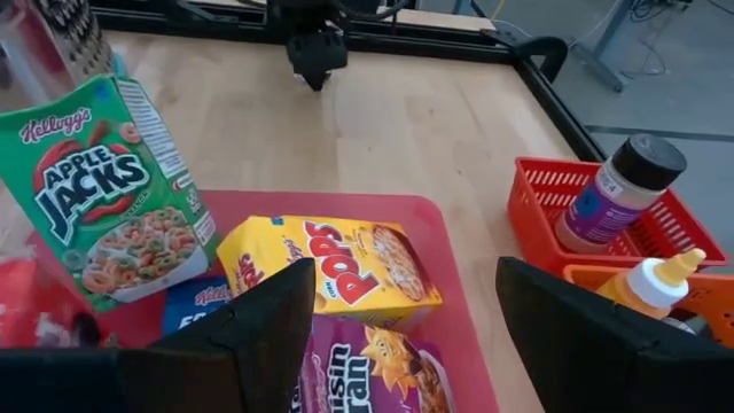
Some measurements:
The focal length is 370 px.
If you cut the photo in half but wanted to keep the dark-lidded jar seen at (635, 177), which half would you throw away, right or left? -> left
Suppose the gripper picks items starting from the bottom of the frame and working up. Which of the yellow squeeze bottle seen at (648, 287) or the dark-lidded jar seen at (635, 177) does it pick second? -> the dark-lidded jar
